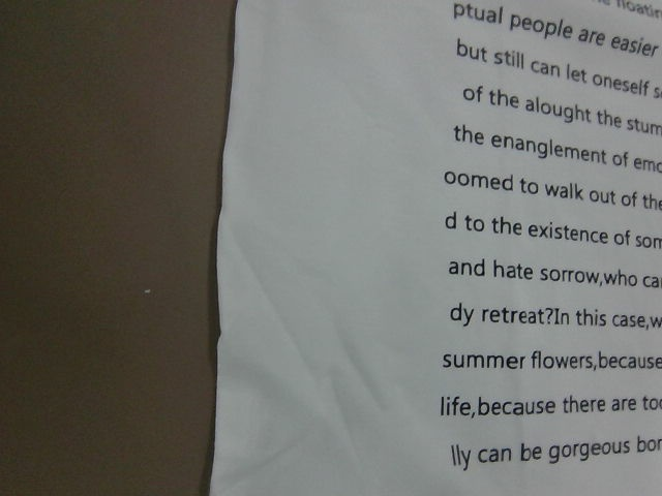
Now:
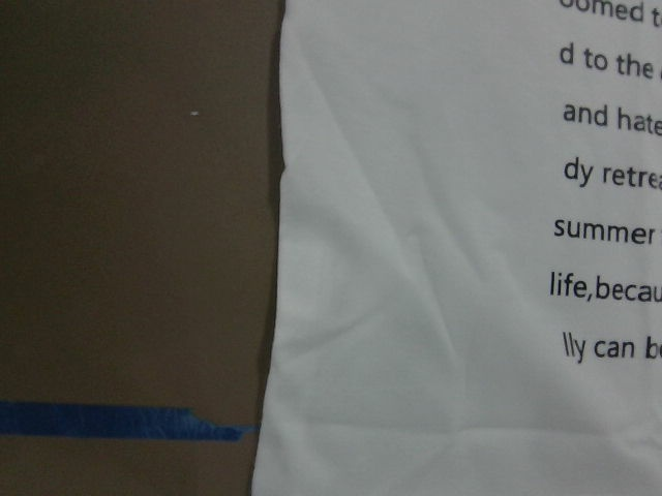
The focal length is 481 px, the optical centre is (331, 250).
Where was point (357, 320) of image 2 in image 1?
[282, 452]
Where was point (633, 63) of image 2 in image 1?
[505, 224]
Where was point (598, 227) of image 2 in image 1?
[479, 358]
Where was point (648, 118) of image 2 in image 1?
[518, 266]
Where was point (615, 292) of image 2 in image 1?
[494, 409]
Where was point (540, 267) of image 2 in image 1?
[432, 394]
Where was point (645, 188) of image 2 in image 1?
[517, 323]
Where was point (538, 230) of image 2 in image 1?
[429, 365]
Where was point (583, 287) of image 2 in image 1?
[468, 407]
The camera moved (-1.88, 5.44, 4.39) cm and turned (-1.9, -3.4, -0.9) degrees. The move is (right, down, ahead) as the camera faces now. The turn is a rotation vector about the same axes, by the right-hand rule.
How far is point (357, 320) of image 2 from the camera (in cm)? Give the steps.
In image 1: (282, 452)
Lens distortion: small
Without the rotation = (282, 452) rotated by (1.9, 3.4, 0.9) degrees = (308, 432)
Parallax in y = 432 - 320 = 112 px
Pixels from centre = 432 - 250 = 182 px
Depth = (focal length * move down - pixels from centre * move ahead) / parallax = (481 * 5.44 - 182 * 4.39) / 112 = (2616.64 - 798.98) / 112 = 1817.66 / 112 = 16.2 cm
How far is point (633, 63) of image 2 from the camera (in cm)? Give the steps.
In image 1: (505, 224)
Lens distortion: small
Without the rotation = (505, 224) rotated by (1.9, 3.4, 0.9) degrees = (539, 210)
Parallax in y = 210 - 63 = 147 px
Pixels from centre = 210 - 250 = -40 px
Depth = (focal length * move down - pixels from centre * move ahead) / parallax = (481 * 5.44 - (-40) * 4.39) / 147 = (2616.64 - (-175.6)) / 147 = 2792.24 / 147 = 19.0 cm
